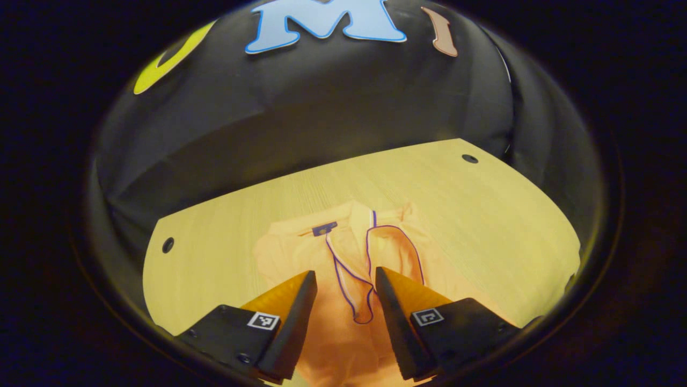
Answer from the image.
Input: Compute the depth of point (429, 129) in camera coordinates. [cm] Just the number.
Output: 44.8
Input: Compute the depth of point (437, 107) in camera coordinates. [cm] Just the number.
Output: 39.3
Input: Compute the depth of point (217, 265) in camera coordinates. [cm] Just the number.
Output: 21.1
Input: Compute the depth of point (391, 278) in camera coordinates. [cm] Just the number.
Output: 12.1
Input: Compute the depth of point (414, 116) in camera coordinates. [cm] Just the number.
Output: 40.5
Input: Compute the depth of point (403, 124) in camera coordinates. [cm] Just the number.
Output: 41.7
